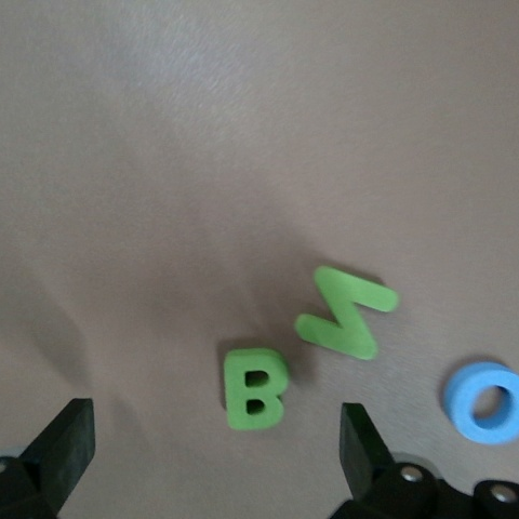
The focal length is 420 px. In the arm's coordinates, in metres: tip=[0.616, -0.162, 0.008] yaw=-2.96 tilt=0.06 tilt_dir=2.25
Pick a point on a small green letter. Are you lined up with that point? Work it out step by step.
Small green letter: at (256, 373)
Going straight down, the gripper lands at: (218, 412)
Offset right in the image ≈ 0.015 m
Offset up in the image ≈ 0.018 m
Image right, in the arm's axes = (cos(yaw), sin(yaw)) = (cos(-2.96), sin(-2.96)) = (-0.984, -0.181)
Image up, in the arm's axes = (-sin(yaw), cos(yaw)) = (0.181, -0.984)
Move = offset right × image right + offset up × image up = 0.015 × (-0.984, -0.181) + 0.018 × (0.181, -0.984) = (-0.012, -0.020) m
Goal = tip + move = (0.616, -0.162) + (-0.012, -0.020) = (0.604, -0.182) m
Distance to move = √((-0.012)² + (-0.020)²) = 0.023 m
Lined up (within 0.02 m)? 0.023 ≥ 0.02, so no
